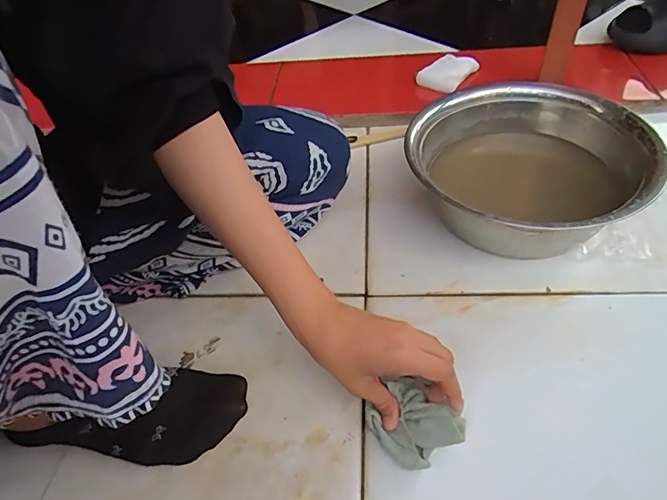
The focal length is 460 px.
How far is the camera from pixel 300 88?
178.3 cm

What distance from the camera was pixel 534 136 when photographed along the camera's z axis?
625 mm

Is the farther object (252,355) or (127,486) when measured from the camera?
(252,355)

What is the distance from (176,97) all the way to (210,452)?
29.4 centimetres

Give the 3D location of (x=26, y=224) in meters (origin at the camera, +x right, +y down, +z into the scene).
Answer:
(-0.095, -0.008, 0.142)

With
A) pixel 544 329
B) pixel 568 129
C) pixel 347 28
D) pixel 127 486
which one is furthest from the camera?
pixel 347 28

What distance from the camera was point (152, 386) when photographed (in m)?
0.23

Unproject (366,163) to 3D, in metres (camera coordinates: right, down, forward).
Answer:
(0.048, -0.125, 0.667)

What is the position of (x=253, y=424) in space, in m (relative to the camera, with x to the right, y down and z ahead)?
(-0.073, 0.159, 0.418)

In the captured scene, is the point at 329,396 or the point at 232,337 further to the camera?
the point at 232,337

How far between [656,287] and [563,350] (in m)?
0.13

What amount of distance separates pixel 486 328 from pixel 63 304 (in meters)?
0.41

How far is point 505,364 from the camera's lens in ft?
1.50

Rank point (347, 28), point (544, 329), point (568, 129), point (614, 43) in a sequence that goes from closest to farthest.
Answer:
point (544, 329) → point (568, 129) → point (614, 43) → point (347, 28)

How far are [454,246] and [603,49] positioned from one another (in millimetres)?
565

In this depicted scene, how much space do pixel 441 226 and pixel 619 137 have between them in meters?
0.23

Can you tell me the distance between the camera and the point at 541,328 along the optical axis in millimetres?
467

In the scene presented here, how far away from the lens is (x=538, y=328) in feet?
1.53

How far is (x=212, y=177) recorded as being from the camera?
35.1 cm

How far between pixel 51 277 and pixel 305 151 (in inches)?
14.18

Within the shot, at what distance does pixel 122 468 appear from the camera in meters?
0.40

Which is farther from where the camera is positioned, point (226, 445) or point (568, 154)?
point (568, 154)

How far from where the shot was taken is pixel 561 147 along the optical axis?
2.005 feet
